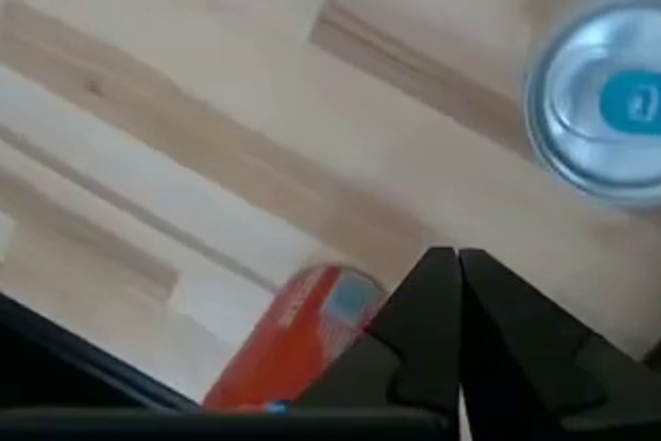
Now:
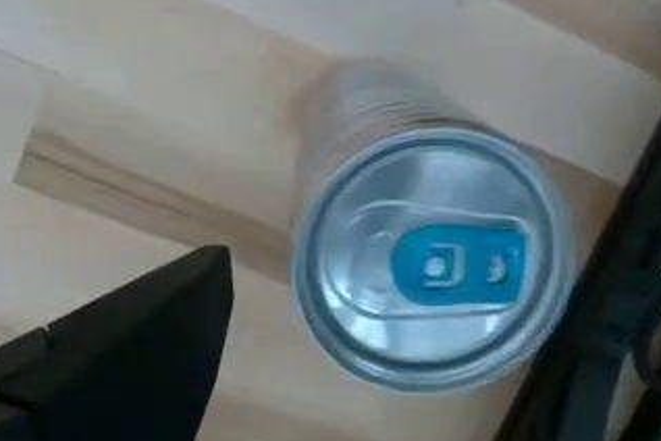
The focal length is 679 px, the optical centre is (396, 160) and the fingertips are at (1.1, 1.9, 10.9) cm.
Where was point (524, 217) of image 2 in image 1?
out of view
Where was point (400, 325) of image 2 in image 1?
[604, 147]
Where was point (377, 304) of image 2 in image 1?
[587, 129]
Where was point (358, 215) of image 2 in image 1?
[579, 60]
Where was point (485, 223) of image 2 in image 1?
out of view
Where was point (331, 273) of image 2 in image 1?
[554, 104]
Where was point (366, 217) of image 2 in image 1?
[586, 62]
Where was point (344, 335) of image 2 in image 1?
[561, 154]
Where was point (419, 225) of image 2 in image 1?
[625, 70]
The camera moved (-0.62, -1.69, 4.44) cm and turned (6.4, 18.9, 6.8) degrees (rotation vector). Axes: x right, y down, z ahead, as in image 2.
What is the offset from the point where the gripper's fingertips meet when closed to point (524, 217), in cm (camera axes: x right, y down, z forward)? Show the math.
Same point in image 1: out of view, so can't triangulate
Depth ≈ 12.0 cm
Right of the camera = (x − centre x) × depth / focal length = (524 − 396) × 12.0 / 679 = 2.3 cm
Down from the camera = (y − centre y) × depth / focal length = (217 − 160) × 12.0 / 679 = 1.0 cm
Offset = (right, down, depth) − fingertips = (2.3, 1.0, 12.0) − (1.1, 1.9, 10.9) = (1.2, -0.9, 1.1) cm
Between the fingers? maybe
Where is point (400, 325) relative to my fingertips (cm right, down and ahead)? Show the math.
Same point in image 1: (604, 147)
Lens distortion: small
Corrected for the turn = (604, 147) rotated by (-6.4, -18.9, -6.8) degrees = (376, 212)
Shift in y = 212 − 325 = -113 px
Pixels from centre = 212 − 160 = 52 px
Depth = (focal length × move down − pixels from centre × move ahead) / shift = (679 × (-1.69) − 52 × 4.44) / (-113) = (-1147.51 − 230.88) / (-113) = -1378.39 / (-113) = 12.2 cm
Right of the camera = (x − centre x) × depth / focal length = (400 − 396) × 12.2 / 679 = 0.1 cm
Down from the camera = (y − centre y) × depth / focal length = (325 − 160) × 12.2 / 679 = 3.0 cm
Offset = (right, down, depth) − fingertips = (0.1, 3.0, 12.2) − (1.1, 1.9, 10.9) = (-1.0, 1.1, 1.3) cm
Between the fingers? maybe
